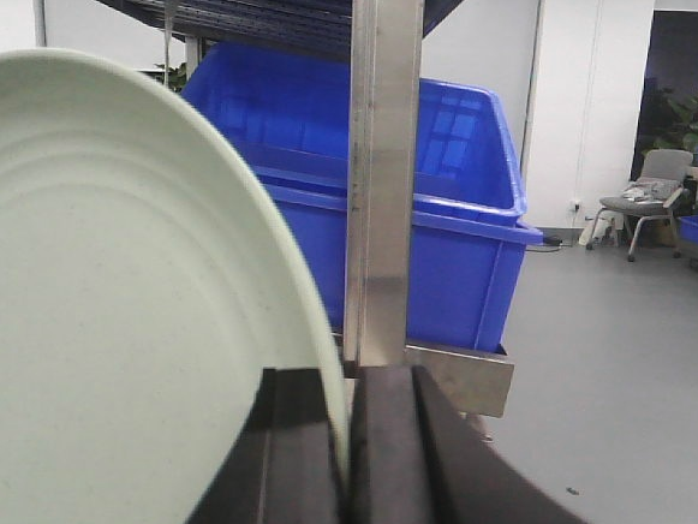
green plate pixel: column 118, row 340
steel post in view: Yes.
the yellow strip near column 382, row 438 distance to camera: Not in this picture.
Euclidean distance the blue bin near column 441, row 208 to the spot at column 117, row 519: 0.56 m.
